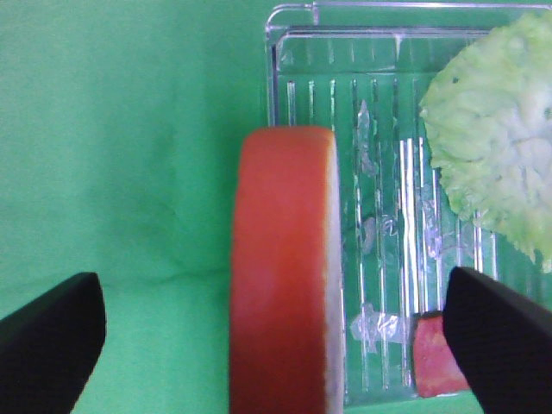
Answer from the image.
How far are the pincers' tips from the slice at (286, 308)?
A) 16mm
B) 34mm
B)

